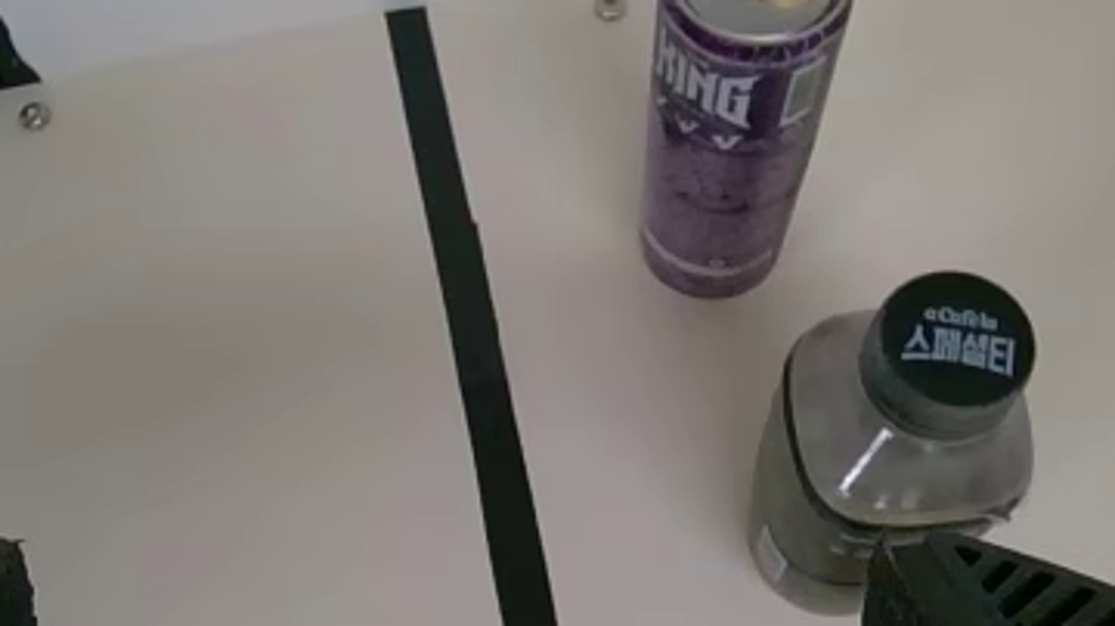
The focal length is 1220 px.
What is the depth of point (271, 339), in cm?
48.9
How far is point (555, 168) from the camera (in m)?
0.51
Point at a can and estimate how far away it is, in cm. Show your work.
Location: (754, 17)
Edge pixels: (655, 88), (822, 105)
Size in the image = √((822 - 655)² + (105 - 88)²) = 168 px
True size ≈ 5.2 cm
Depth = focal length · true size / size in the image = 1220 · 5.2 / 168 = 37.8 cm
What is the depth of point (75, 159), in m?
0.52
